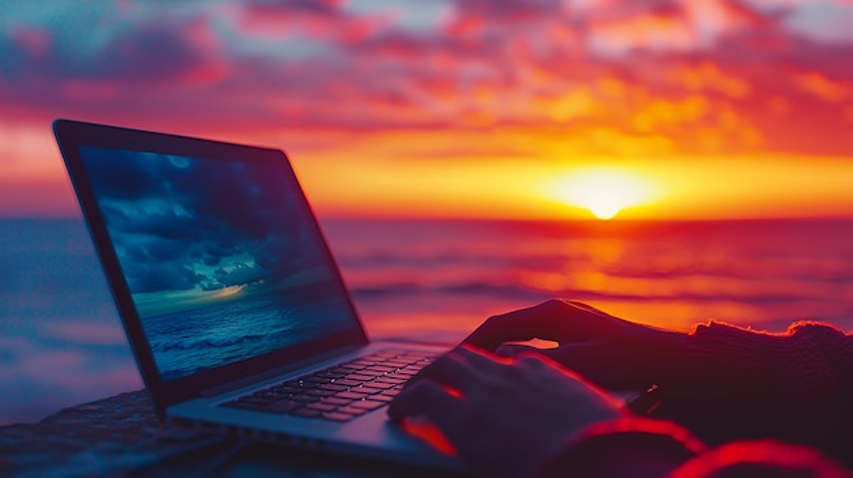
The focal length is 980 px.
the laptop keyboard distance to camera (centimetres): 65.8
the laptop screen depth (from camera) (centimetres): 73.1
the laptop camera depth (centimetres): 73.7
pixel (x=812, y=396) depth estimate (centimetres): 60.8
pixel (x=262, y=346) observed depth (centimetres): 72.3
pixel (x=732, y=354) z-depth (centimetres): 62.7
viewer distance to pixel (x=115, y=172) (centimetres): 67.7
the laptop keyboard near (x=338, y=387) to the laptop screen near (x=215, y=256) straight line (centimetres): 15.0
